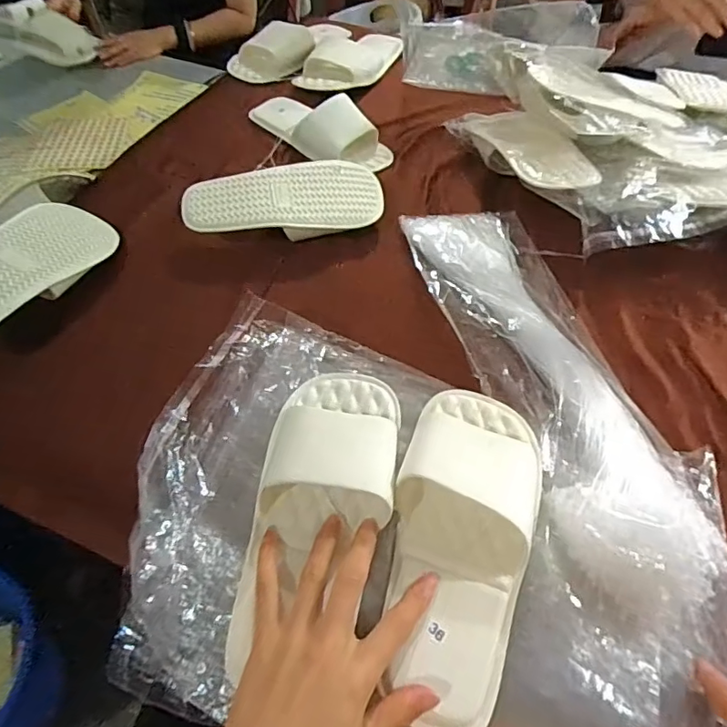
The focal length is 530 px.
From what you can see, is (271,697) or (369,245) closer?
(271,697)

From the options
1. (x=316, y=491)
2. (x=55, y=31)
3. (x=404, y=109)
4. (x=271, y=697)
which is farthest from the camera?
(x=55, y=31)

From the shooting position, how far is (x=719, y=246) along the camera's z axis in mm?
639

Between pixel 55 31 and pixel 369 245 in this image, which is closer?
pixel 369 245

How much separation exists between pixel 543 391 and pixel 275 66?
26.99 inches

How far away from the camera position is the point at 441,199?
0.68m

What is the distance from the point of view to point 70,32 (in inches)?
36.80

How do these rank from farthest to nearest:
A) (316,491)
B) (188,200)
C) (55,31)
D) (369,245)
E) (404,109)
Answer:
(55,31)
(404,109)
(369,245)
(188,200)
(316,491)

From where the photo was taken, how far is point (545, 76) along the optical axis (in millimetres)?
598

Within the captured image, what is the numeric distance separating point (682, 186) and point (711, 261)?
4.03 inches

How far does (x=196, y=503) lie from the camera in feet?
1.29

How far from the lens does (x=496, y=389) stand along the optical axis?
18.48 inches

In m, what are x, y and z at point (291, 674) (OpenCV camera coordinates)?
(-0.042, 0.174, 0.314)

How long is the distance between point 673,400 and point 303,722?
41.2 centimetres

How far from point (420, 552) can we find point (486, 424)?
119 millimetres

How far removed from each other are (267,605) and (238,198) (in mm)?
407

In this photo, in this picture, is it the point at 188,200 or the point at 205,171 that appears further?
the point at 205,171

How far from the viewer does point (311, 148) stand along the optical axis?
676mm

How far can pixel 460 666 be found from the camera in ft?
1.17

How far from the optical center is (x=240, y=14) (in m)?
1.09

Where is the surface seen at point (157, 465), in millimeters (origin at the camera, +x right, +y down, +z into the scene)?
(-151, 73, 381)

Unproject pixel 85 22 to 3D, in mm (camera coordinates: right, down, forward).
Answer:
(-594, -728, 1021)

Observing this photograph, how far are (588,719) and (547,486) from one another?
14.3 centimetres
